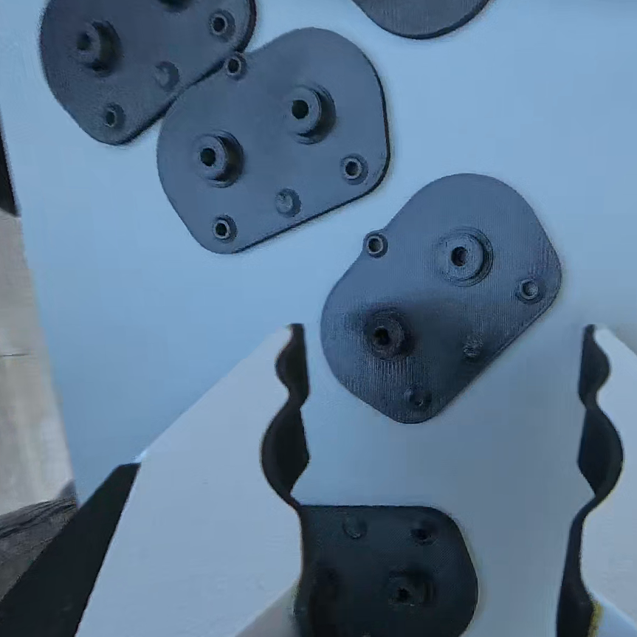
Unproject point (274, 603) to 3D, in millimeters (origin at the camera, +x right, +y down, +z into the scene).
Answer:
(-5, 34, 70)

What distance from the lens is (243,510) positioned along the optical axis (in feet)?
0.28

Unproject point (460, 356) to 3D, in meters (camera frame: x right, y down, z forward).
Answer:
(0.040, 0.011, 0.159)

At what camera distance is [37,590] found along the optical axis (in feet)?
0.26

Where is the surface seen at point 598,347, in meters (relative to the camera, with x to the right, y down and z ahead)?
(0.057, 0.006, 0.112)

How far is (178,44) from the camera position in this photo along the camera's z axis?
0.617 ft

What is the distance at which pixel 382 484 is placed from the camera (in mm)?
175

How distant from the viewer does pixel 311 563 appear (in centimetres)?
7.5

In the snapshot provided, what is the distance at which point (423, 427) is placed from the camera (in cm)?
16.8

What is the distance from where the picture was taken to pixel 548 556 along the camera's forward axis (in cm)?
15.4

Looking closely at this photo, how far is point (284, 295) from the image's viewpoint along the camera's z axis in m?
0.18

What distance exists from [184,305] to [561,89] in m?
0.13

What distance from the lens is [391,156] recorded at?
16.5 cm
